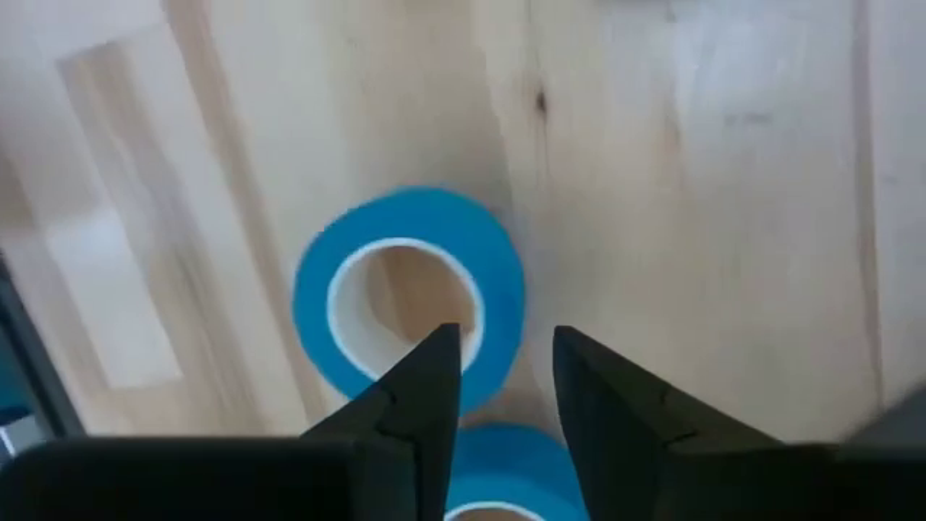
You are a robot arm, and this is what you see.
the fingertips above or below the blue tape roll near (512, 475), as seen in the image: above
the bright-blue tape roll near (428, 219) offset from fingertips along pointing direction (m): 0.019
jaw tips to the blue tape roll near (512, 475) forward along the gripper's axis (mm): 6
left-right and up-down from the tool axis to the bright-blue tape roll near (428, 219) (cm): left: 2.0 and up: 2.5
